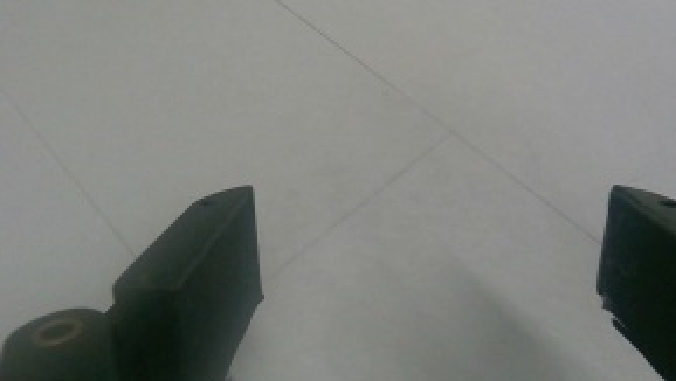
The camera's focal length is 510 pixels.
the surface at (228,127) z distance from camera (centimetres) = 15.8
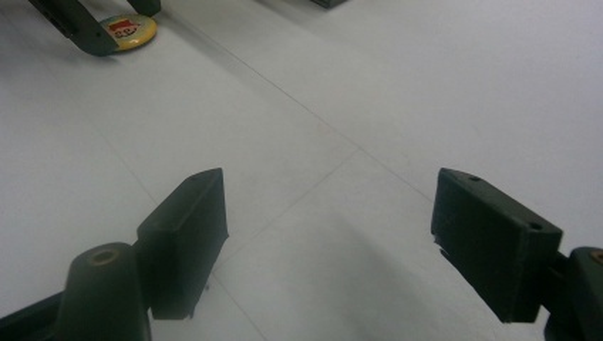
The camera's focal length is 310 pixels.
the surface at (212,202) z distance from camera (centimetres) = 8.6
